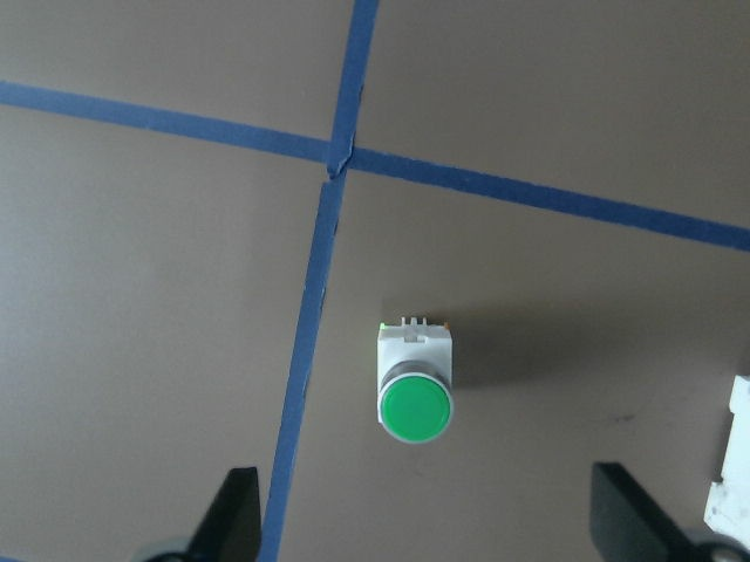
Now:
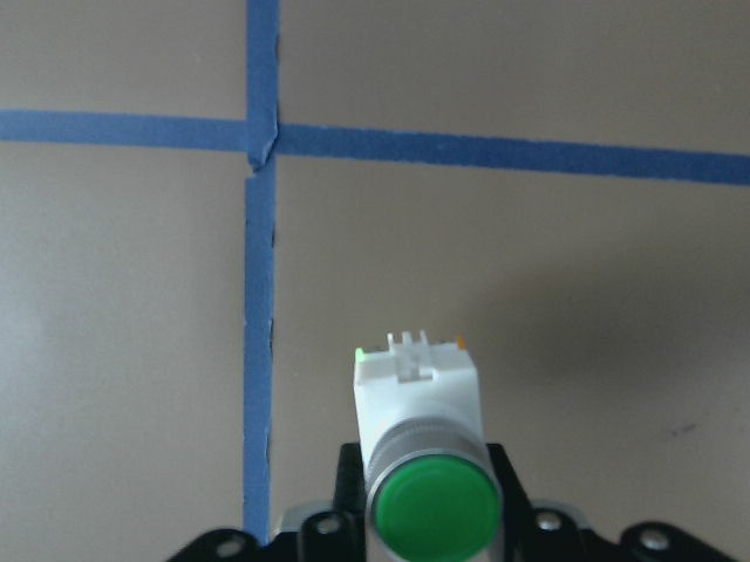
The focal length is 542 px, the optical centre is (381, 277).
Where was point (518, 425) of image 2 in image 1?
[497, 396]
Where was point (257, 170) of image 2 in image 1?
[332, 178]
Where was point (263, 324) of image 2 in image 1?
[317, 291]
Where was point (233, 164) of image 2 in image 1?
[315, 171]
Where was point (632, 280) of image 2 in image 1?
[596, 297]
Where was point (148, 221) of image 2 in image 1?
[246, 203]
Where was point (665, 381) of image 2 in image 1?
[612, 377]
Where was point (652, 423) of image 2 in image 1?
[599, 409]
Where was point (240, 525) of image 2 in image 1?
[275, 445]
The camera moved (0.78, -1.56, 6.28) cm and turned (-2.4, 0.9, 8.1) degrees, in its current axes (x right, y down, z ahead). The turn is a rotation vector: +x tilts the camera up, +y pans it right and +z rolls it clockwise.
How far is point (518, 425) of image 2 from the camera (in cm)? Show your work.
Same point in image 1: (497, 396)
Lens distortion: small
Corrected for the turn = (497, 396) rotated by (2.4, -0.9, -8.1) degrees = (501, 355)
Parallax in y = 355 - 425 = -70 px
Pixels from centre = 355 - 277 = 78 px
Depth = (focal length * move down - pixels from centre * move ahead) / parallax = (542 * (-1.56) - 78 * 6.28) / (-70) = (-845.52 - 489.84) / (-70) = -1335.36 / (-70) = 19.1 cm
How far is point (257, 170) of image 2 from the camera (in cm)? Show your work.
Same point in image 1: (332, 178)
Lens distortion: small
Corrected for the turn = (332, 178) rotated by (2.4, -0.9, -8.1) degrees = (308, 163)
Parallax in x = 308 - 257 = 51 px
Pixels from centre = 308 - 381 = -73 px
Depth = (focal length * move right - pixels from centre * move ahead) / parallax = (542 * 0.78 - (-73) * 6.28) / 51 = (422.76 - (-458.44)) / 51 = 881.2 / 51 = 17.3 cm
